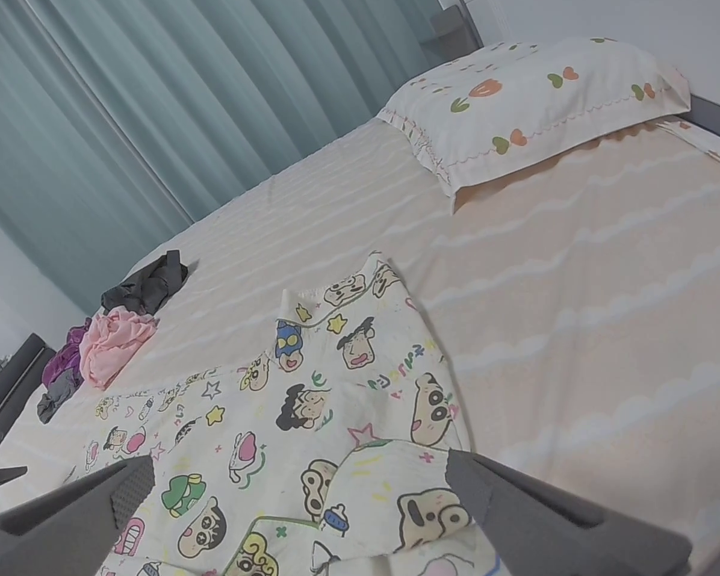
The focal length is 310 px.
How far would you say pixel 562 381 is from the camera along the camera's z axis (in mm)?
186

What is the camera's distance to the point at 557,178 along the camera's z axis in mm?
344

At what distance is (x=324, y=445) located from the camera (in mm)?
196

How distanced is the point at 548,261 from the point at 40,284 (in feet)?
10.324

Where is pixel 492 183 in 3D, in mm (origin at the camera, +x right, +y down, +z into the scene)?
(174, -133, 392)

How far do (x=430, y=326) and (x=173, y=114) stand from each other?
5.453 ft

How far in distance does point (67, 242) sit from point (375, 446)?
2.589 meters

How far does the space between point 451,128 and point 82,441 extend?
76.9 centimetres

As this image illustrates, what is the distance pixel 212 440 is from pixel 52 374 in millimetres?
750

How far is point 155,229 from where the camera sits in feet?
5.345

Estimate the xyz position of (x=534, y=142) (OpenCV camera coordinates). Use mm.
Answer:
(222, -178, 355)

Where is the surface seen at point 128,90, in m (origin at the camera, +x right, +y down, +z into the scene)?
(-1.118, -1.048, 1.152)

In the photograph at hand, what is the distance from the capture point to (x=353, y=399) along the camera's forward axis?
0.220 metres

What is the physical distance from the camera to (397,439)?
198 mm

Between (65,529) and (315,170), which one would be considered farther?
(315,170)

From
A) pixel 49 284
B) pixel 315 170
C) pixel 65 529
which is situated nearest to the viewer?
pixel 65 529

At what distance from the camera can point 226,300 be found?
1.650ft

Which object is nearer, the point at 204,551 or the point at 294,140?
the point at 204,551

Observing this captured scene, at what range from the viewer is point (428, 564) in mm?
130

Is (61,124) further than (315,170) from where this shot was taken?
Yes

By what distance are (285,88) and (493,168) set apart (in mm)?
1280

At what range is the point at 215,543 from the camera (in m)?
0.172

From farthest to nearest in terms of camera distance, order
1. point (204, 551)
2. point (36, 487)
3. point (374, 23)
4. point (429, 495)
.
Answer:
point (374, 23) → point (36, 487) → point (204, 551) → point (429, 495)
